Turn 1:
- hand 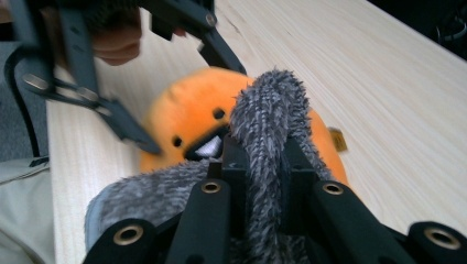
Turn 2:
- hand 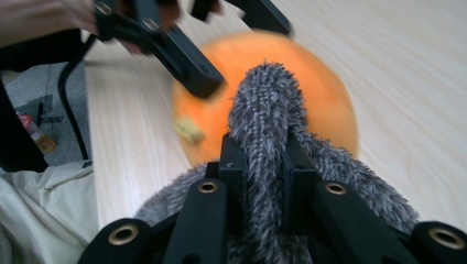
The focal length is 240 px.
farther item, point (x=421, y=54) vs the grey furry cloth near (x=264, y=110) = point (x=421, y=54)
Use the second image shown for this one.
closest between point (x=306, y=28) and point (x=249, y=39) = point (x=249, y=39)
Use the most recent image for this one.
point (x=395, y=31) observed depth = 12 in
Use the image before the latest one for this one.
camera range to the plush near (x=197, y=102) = 6 in
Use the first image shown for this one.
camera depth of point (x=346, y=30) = 16 in
